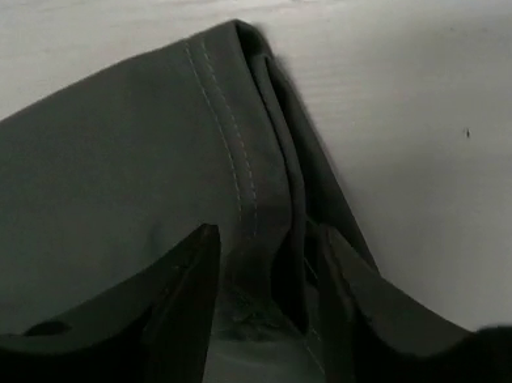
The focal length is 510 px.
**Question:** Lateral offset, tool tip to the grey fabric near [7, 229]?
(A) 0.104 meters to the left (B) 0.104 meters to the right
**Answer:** A

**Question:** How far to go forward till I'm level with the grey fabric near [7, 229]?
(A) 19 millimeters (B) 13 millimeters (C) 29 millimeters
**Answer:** C

